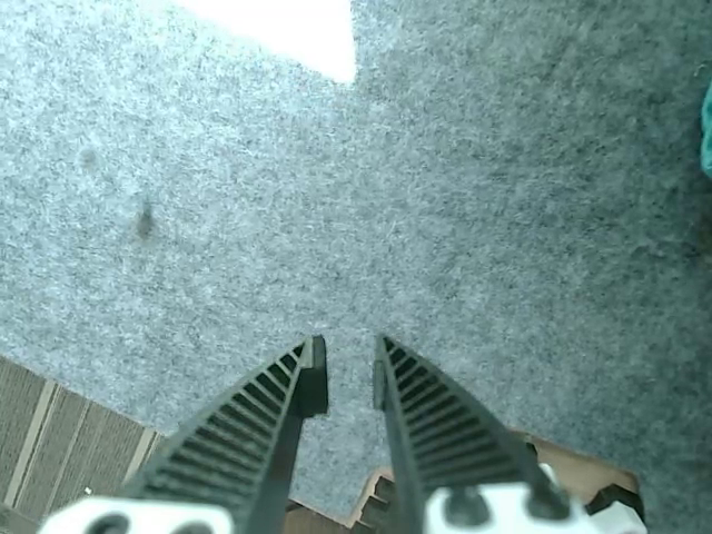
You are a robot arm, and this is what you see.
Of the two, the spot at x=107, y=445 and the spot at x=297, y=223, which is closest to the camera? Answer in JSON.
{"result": "spot at x=297, y=223"}
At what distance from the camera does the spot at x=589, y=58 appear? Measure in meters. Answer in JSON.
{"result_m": 0.201}
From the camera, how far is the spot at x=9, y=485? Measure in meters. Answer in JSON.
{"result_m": 1.146}
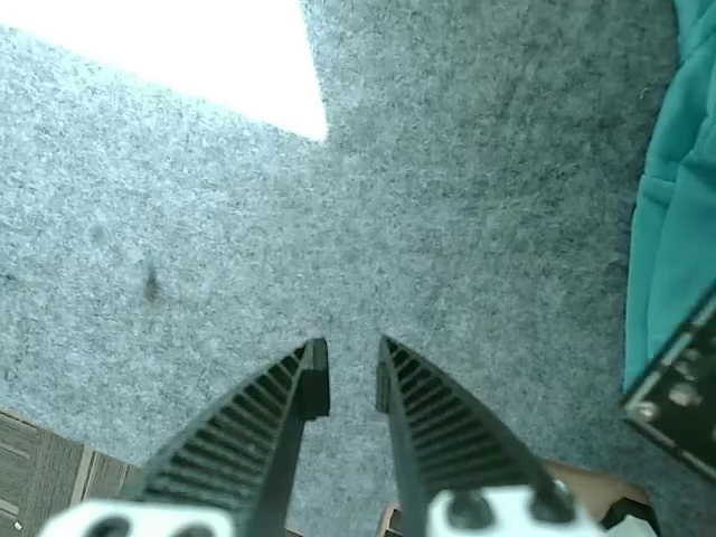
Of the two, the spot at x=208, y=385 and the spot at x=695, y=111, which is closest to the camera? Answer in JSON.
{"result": "spot at x=695, y=111"}
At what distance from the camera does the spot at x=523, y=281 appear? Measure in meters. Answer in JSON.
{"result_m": 0.231}
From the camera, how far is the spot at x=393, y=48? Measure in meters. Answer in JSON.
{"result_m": 0.223}
